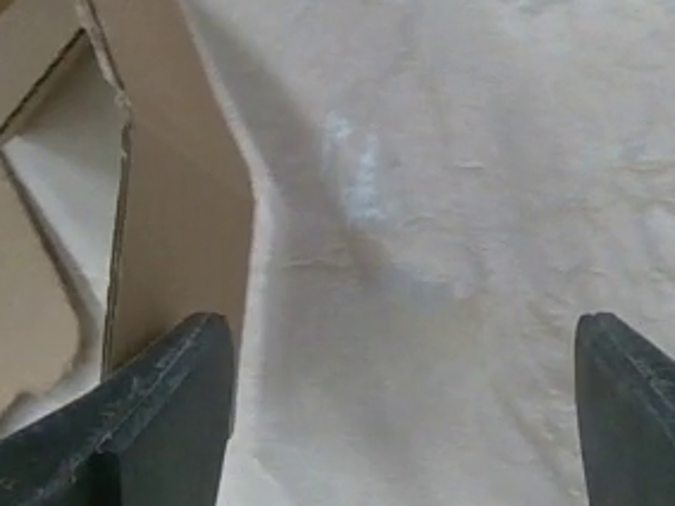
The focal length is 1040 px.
### In this picture, how far from the camera is pixel column 53, row 356? Tell me briefly.
That's 0.224 m.

### What's the range from the camera to pixel column 280, row 96? Tell me briefly.
0.220 m or so.

### please estimate depth for pixel column 308, row 301
Tell me briefly.
Around 0.218 m.

